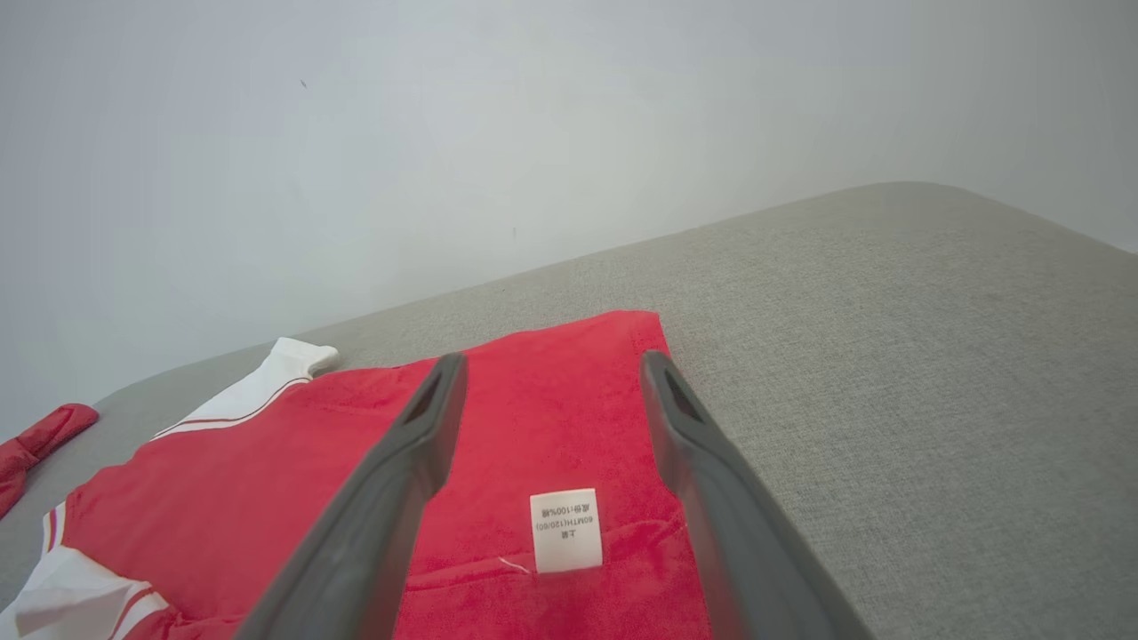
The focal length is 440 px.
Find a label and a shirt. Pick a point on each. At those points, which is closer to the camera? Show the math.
Label: pixel (564, 528), depth ≈ 16.0 cm
Shirt: pixel (564, 409), depth ≈ 23.1 cm
Depths: 16.0 < 23.1
Closer to the camera: label
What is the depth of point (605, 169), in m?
0.520
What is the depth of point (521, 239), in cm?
56.9
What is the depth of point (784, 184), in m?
0.521
